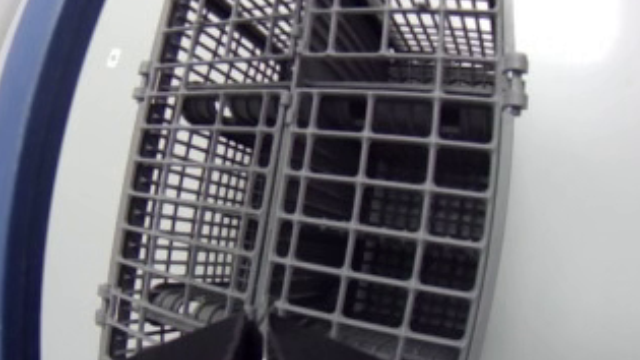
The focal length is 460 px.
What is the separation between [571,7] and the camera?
236 millimetres

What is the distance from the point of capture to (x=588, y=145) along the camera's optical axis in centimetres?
22.3

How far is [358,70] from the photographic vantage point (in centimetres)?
16.4

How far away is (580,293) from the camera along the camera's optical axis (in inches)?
8.32

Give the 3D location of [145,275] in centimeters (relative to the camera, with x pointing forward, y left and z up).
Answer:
(17.4, 7.0, -3.9)

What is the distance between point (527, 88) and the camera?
0.791ft

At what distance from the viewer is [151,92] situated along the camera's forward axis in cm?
18.5

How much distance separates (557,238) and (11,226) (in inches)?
9.45

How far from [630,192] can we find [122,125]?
36.8 cm

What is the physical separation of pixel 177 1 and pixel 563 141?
0.21m

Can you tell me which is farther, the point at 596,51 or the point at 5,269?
the point at 596,51

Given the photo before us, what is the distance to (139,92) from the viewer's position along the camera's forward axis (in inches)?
7.31

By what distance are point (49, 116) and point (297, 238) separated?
0.10 m

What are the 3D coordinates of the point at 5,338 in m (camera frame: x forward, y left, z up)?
(0.058, 0.050, -0.025)

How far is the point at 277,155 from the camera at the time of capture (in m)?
0.15

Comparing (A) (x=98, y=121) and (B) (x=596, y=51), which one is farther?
(A) (x=98, y=121)

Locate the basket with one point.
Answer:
(376, 180)

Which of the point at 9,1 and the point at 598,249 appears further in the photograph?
the point at 9,1
